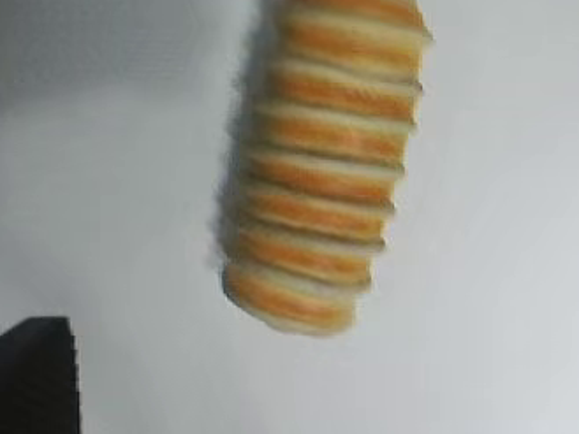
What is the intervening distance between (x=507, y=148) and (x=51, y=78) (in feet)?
0.521

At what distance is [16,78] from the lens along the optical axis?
0.307m

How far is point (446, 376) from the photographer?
0.334m

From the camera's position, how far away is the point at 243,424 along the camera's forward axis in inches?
13.32

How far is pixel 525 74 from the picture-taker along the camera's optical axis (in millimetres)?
310

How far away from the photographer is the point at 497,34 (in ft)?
1.007

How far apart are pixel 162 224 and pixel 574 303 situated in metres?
0.152

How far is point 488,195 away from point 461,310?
0.043 metres

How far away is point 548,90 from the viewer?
1.022 ft

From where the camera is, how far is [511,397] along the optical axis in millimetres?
337

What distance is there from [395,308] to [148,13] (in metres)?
0.136

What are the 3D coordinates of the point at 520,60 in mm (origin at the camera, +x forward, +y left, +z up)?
(309, -81, 55)

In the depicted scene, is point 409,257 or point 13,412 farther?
point 409,257

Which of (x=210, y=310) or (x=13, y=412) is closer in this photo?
(x=13, y=412)

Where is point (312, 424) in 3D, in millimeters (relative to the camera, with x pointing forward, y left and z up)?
(339, -9, -76)

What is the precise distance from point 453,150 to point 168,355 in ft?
0.409

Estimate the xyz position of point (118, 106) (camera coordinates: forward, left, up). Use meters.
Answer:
(0.311, 0.058, 0.038)

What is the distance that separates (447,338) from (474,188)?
0.056 meters

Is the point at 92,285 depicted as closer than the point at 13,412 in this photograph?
No

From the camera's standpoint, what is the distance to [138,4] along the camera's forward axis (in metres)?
0.304

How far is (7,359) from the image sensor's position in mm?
109
